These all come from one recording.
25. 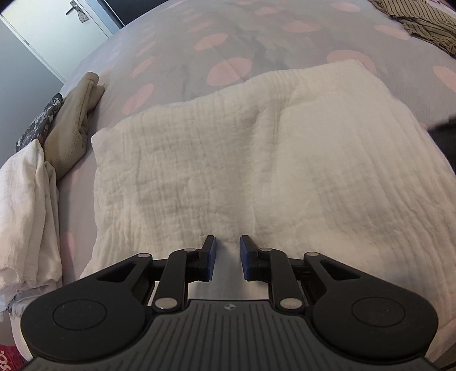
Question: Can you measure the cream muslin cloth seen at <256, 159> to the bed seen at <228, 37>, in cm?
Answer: 31.9

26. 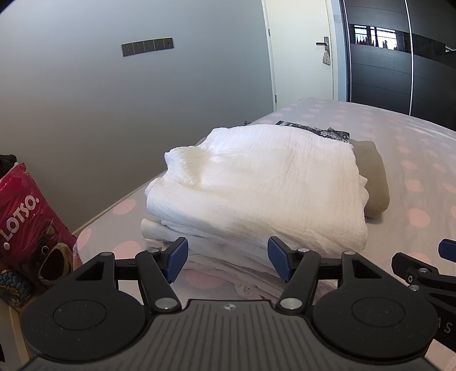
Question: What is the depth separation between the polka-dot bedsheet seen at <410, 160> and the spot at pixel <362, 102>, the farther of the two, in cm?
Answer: 118.3

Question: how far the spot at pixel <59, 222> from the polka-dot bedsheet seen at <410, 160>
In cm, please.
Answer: 157.7

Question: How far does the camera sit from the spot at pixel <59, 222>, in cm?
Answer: 85.0

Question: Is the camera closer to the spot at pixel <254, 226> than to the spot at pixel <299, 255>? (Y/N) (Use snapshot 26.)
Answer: N.

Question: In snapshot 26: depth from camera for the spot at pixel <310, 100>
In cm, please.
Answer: 126.3

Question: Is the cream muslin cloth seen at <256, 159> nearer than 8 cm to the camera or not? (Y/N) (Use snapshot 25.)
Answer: N.

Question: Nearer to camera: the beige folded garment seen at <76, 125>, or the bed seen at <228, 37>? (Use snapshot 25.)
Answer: beige folded garment

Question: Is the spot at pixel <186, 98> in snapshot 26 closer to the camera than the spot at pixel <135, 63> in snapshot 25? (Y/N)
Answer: N.

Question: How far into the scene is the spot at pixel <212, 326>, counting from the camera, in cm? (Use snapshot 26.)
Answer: 5.0

